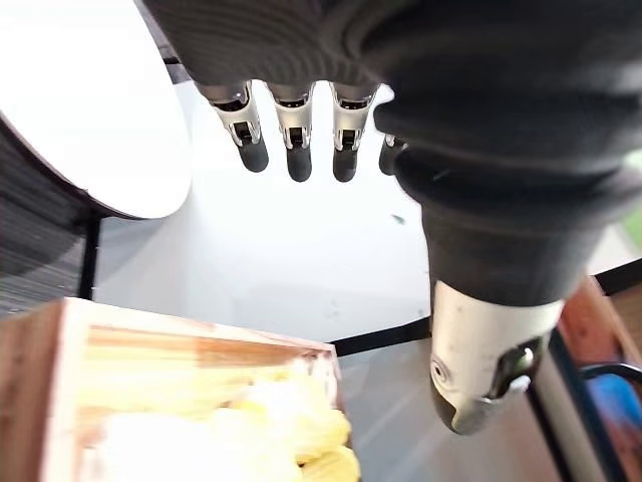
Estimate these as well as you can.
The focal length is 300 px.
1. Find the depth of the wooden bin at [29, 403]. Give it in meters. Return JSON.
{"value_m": 0.128}
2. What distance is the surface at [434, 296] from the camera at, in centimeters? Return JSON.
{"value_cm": 11.9}
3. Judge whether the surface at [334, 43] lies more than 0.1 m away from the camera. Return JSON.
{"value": false}
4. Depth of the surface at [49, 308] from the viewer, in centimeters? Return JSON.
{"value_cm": 14.3}
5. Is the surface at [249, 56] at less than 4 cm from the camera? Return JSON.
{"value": false}
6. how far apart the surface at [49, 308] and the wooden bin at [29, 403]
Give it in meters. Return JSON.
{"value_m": 0.041}
